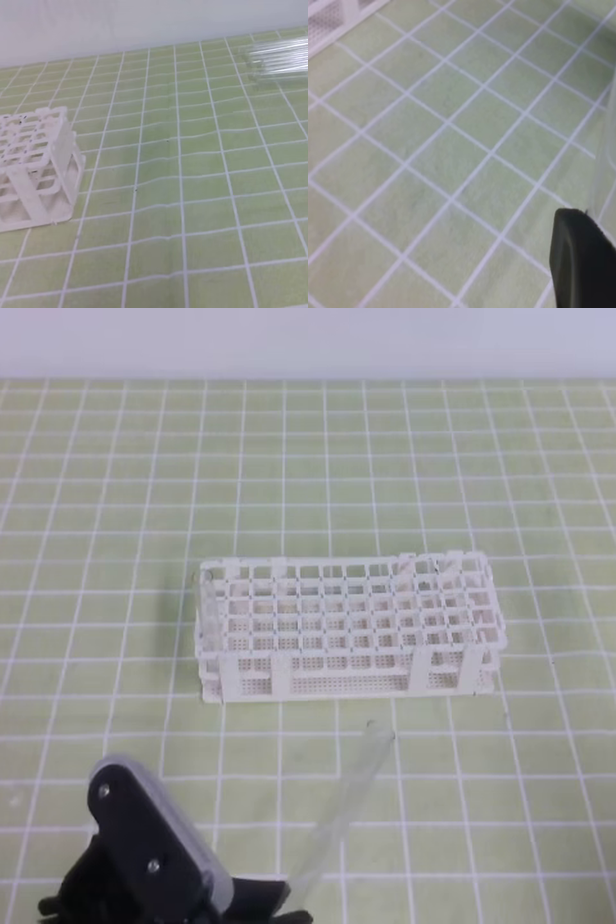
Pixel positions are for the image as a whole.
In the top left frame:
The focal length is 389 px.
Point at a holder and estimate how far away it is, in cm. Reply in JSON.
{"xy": [35, 167], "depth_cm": 31.3}
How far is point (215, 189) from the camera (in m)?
0.371
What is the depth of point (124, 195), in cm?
37.9
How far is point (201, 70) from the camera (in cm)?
61.7
